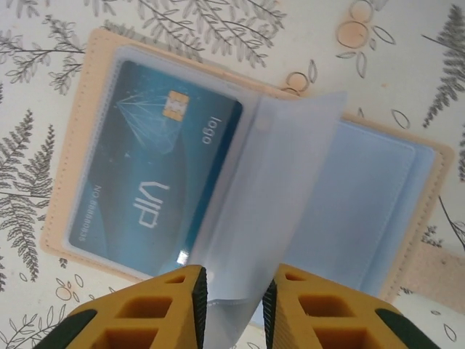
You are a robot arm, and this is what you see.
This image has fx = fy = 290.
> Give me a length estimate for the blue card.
Around 8.7 cm long.
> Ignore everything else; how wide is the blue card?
The blue card: about 5.6 cm.
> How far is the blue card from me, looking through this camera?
I'd estimate 12.3 cm.
